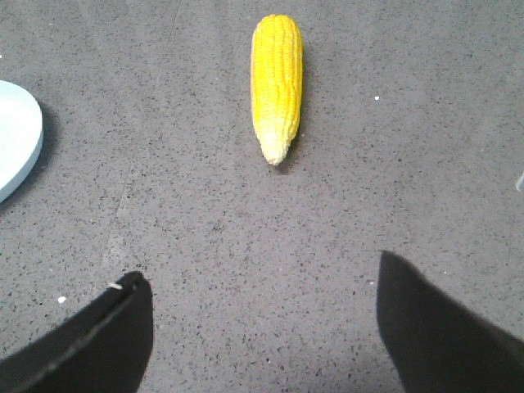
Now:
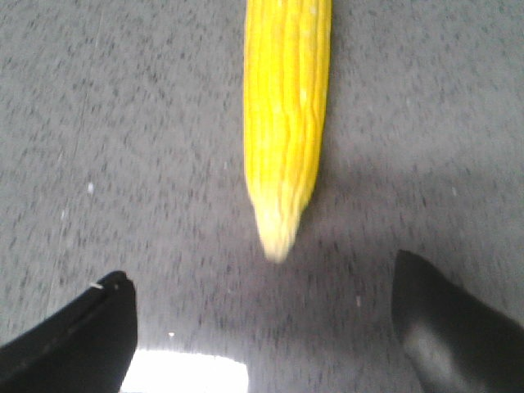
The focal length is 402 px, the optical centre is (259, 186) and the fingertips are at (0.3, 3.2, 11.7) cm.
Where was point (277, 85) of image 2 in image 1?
[271, 72]
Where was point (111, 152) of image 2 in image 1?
[165, 130]
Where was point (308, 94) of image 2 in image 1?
[290, 77]
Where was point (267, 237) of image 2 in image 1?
[268, 149]
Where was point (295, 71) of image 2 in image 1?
[281, 66]
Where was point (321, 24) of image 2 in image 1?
[296, 50]
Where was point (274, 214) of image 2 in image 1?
[272, 136]
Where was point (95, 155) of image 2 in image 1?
[154, 132]
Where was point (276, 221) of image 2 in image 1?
[273, 139]
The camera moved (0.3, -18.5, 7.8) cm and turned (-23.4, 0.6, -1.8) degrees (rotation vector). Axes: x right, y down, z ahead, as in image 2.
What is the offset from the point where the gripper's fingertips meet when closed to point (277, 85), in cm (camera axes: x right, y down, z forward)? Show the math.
Same point in image 1: (271, 72)
Lens distortion: small
Without the rotation = (271, 72) rotated by (23.4, -0.6, 1.8) degrees = (277, -142)
Parallax in y = -142 - 85 = -227 px
Pixels from centre = -142 - 186 = -328 px
Depth = (focal length · move down - pixels from centre · move ahead) / parallax = (402 · (-18.5) - (-328) · 7.8) / (-227) = (-7437 - (-2558.4)) / (-227) = -4878.6 / (-227) = 21.5 cm
Right of the camera = (x - centre x) · depth / focal length = (277 - 259) · 21.5 / 402 = 1.0 cm
Down from the camera = (y - centre y) · depth / focal length = (85 - 186) · 21.5 / 402 = -5.4 cm
From the fingertips = (right, down, depth) - fingertips = (1.0, -5.4, 21.5) - (0.3, 3.2, 11.7) = (0.7, -8.6, 9.8) cm
Between the fingers? no
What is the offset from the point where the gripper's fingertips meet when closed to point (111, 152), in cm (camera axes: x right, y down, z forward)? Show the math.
Same point in image 1: (165, 130)
Lens distortion: small
Without the rotation = (165, 130) rotated by (23.4, -0.6, 1.8) degrees = (150, -63)
Parallax in y = -63 - 152 = -215 px
Pixels from centre = -63 - 186 = -249 px
Depth = (focal length · move down - pixels from centre · move ahead) / parallax = (402 · (-18.5) - (-249) · 7.8) / (-215) = (-7437 - (-1942.2)) / (-215) = -5494.8 / (-215) = 25.6 cm
Right of the camera = (x - centre x) · depth / focal length = (111 - 259) · 25.6 / 402 = -9.4 cm
Down from the camera = (y - centre y) · depth / focal length = (152 - 186) · 25.6 / 402 = -2.2 cm
From the fingertips = (right, down, depth) - fingertips = (-9.4, -2.2, 25.6) - (0.3, 3.2, 11.7) = (-9.7, -5.4, 13.9) cm
Between the fingers? no
